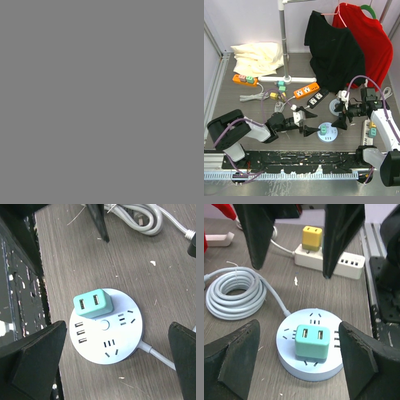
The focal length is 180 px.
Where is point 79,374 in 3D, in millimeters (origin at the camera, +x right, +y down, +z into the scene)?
(-29, 113, 279)

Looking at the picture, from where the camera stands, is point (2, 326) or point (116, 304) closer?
point (116, 304)

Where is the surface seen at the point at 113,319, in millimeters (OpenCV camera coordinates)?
(23, 24, 249)

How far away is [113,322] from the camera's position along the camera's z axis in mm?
248

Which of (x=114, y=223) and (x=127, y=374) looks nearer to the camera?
(x=127, y=374)

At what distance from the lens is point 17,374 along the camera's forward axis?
85 millimetres

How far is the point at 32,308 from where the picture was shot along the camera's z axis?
1.075ft

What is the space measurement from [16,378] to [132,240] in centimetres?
27.0

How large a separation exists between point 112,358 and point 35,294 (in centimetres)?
18.5

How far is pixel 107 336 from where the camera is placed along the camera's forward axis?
0.247m

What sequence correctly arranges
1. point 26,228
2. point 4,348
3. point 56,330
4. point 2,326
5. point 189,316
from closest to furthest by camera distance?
point 4,348
point 56,330
point 26,228
point 189,316
point 2,326

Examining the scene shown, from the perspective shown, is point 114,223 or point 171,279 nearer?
point 171,279

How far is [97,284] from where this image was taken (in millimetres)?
299

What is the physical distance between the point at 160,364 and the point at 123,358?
0.191 ft

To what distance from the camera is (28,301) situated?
333mm

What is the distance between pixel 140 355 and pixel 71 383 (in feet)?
0.380

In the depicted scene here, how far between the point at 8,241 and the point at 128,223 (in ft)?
0.583

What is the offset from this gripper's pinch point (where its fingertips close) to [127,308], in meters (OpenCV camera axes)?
(0.027, -0.011, 0.097)

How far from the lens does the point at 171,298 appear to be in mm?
257

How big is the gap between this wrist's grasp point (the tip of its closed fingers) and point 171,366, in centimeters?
12.1

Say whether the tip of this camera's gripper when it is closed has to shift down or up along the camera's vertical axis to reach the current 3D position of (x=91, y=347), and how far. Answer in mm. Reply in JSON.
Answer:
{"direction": "down", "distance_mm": 44}

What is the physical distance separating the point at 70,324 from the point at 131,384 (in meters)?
0.125

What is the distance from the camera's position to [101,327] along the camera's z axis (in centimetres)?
25.0

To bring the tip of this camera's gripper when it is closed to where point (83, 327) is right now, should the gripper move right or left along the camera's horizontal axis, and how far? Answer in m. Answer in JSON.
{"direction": "left", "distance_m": 0.035}

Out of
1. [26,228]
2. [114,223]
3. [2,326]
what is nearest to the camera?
[26,228]

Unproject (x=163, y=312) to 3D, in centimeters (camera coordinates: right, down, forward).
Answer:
(10.0, 1.6, 25.6)

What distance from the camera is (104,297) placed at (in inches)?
8.34
